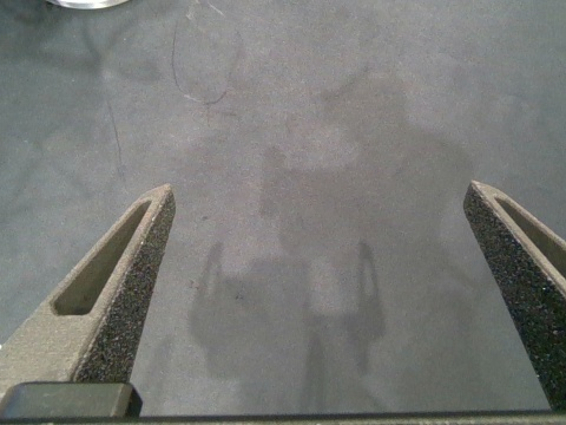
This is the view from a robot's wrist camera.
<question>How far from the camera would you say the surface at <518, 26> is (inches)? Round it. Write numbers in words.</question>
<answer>eleven inches</answer>
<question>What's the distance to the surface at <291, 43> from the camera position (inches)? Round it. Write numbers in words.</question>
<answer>eleven inches</answer>
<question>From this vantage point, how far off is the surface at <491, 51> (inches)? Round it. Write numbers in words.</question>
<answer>eleven inches</answer>
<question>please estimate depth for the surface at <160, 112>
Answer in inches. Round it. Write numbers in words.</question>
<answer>eleven inches</answer>
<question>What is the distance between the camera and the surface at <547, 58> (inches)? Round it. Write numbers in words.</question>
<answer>eleven inches</answer>
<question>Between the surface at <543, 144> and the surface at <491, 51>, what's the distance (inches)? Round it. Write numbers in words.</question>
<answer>three inches</answer>
